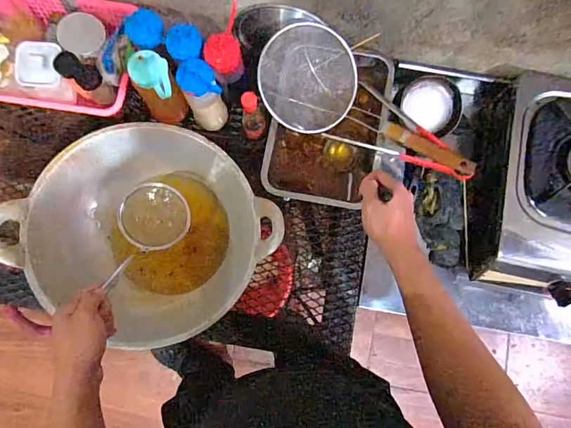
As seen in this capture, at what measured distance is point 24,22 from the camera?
0.76 metres

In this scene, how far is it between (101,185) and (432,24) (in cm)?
65.4

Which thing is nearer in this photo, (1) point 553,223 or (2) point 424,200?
(1) point 553,223

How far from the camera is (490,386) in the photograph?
42.7 centimetres

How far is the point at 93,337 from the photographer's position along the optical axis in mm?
455

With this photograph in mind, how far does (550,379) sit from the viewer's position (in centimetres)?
141.6

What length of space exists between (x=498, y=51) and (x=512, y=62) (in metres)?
0.05

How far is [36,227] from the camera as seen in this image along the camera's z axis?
659mm

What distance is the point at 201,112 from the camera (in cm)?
77.7

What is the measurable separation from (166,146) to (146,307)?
0.988 ft

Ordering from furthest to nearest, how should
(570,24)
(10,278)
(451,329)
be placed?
(10,278), (570,24), (451,329)

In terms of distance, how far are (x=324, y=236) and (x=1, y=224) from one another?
1.771 feet

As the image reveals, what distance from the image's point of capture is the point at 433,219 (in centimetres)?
76.3

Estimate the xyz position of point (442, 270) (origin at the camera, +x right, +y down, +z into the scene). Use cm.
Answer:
(30.0, 10.8, 76.7)

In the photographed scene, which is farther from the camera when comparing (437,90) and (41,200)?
(437,90)

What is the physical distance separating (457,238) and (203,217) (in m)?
0.48

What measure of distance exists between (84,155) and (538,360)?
156.3cm

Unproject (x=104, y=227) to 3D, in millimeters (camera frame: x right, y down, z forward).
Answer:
(-335, 25, 745)

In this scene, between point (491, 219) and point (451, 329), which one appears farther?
point (491, 219)

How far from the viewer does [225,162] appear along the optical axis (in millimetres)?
718

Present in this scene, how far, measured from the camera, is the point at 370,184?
0.58 meters

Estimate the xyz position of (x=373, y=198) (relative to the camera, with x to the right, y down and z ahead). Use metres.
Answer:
(0.125, -0.022, 0.568)

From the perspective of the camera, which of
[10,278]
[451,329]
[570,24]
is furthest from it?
[10,278]
